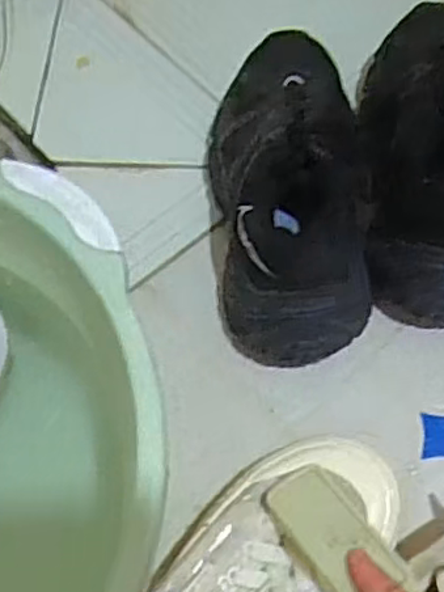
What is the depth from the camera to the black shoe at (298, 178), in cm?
54.2
